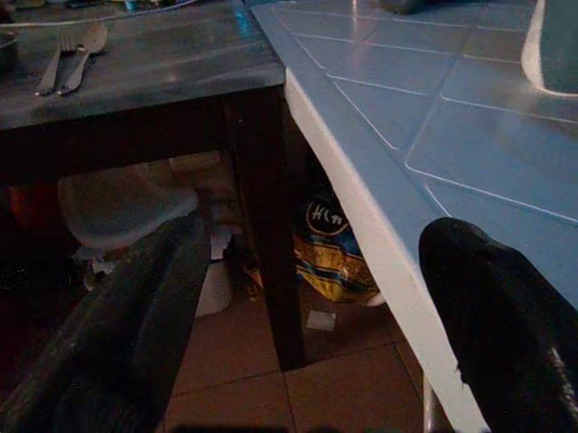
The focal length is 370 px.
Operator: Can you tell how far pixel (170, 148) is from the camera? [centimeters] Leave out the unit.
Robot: 46.6
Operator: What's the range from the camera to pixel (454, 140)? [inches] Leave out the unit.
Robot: 10.3
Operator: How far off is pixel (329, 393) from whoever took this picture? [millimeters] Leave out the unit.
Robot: 827
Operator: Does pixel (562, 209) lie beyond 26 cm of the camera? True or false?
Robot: False
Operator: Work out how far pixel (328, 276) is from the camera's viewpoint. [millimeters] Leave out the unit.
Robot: 926
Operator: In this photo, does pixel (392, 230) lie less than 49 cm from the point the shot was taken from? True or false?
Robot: True
